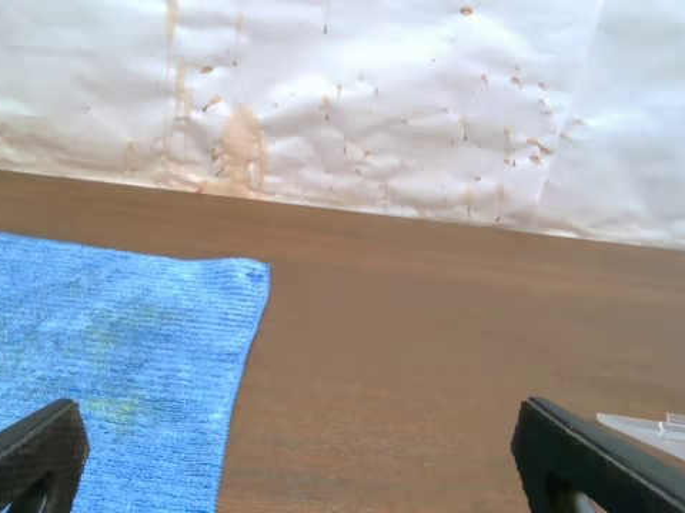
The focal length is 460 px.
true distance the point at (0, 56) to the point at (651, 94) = 79 centimetres
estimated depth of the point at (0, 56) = 53 centimetres
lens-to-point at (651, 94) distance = 58 centimetres
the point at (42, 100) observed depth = 56 centimetres
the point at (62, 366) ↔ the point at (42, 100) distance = 42 centimetres
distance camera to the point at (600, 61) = 56 centimetres
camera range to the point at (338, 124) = 58 centimetres
